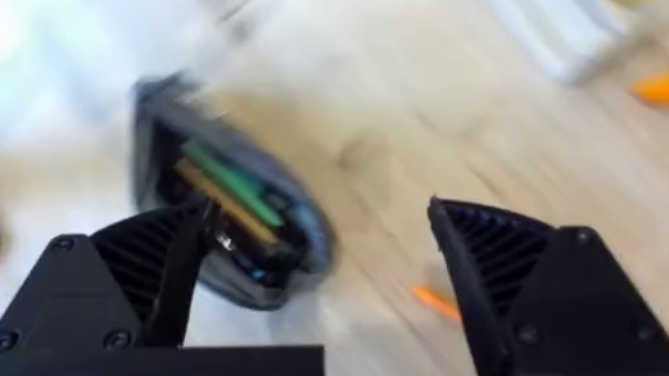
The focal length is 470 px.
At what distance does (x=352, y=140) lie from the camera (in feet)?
1.47

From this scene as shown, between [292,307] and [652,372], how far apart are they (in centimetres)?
33.6

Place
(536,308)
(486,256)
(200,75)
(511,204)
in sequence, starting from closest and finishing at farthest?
(536,308), (486,256), (511,204), (200,75)

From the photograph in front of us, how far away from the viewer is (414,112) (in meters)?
0.45

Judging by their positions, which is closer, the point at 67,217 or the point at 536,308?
the point at 536,308

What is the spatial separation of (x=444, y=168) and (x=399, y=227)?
0.07 metres

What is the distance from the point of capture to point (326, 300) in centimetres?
41.5

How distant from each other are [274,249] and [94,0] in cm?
34.2

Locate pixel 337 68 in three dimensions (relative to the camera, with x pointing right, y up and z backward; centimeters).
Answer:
(0.2, 11.9, -46.6)

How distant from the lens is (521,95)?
455 mm

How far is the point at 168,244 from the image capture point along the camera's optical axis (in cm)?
15.4

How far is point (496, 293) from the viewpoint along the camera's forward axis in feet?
0.43

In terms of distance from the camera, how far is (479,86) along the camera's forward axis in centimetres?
45.8

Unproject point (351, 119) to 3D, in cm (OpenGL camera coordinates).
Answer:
(1.6, 6.6, -45.3)

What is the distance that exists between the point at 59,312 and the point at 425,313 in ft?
1.10

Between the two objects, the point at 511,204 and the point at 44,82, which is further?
the point at 44,82

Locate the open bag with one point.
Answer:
(229, 208)

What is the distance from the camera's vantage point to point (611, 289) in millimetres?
123
